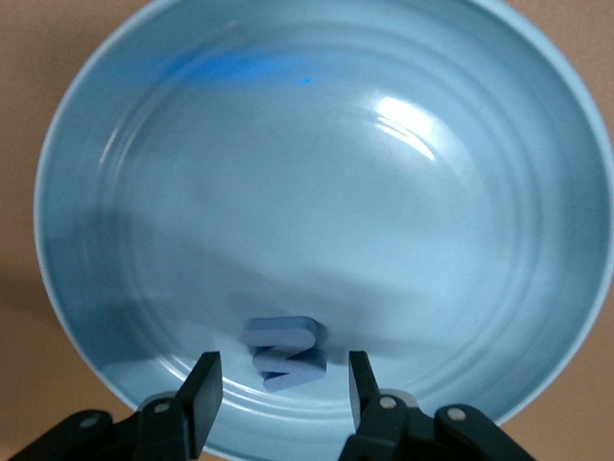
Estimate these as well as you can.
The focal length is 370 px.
Input: To aim at the blue plate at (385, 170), where should the TCP go, across and up or down? A rough figure will do.
Output: 1 inch right, then 3 inches up
